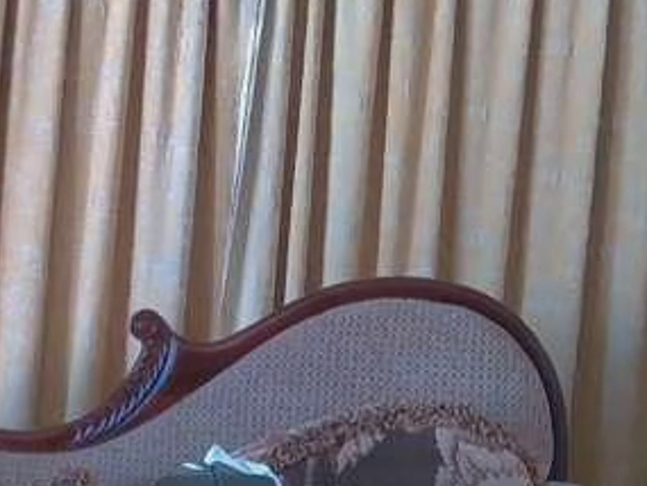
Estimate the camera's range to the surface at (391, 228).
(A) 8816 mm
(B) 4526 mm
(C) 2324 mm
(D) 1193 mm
(C) 2324 mm
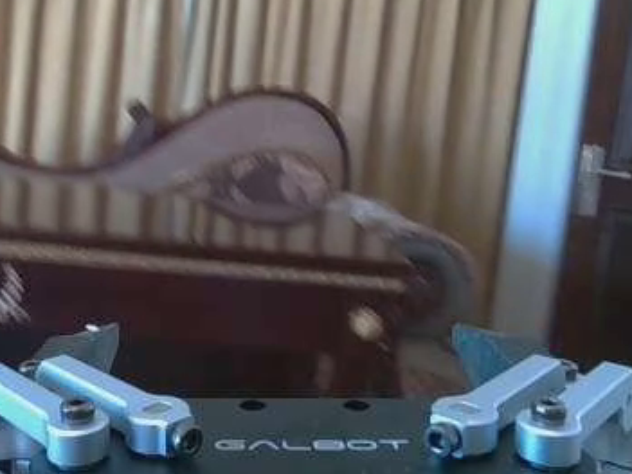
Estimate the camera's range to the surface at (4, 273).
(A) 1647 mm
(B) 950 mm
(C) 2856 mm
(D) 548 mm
(B) 950 mm
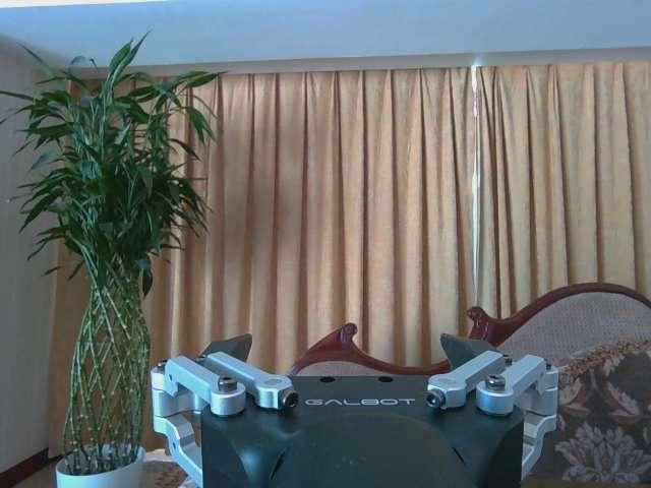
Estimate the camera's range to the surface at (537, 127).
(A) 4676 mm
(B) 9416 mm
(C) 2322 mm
(C) 2322 mm
